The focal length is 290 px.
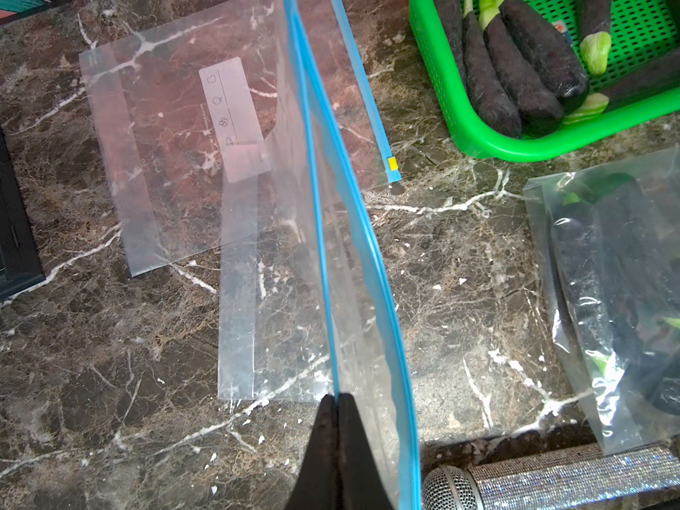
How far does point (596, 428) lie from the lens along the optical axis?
28.2 cm

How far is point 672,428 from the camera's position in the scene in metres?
0.280

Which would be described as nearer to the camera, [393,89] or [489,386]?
[489,386]

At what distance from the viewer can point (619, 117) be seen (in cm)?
23.2

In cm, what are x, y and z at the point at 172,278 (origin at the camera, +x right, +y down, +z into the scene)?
(-19.2, 2.4, 32.6)

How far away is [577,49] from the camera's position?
1.077ft

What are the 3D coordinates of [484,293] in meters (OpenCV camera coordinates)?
(0.158, 0.039, 0.317)

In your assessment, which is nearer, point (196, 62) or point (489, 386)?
point (489, 386)

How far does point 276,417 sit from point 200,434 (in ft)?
0.276

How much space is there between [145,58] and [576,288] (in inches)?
21.17

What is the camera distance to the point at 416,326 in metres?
0.316

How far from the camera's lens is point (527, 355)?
1.023 feet

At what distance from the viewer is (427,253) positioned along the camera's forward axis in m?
0.321

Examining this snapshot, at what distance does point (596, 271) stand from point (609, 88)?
188 millimetres

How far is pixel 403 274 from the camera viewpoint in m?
0.320

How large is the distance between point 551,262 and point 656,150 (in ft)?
0.613

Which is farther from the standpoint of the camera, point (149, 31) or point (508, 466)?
point (149, 31)
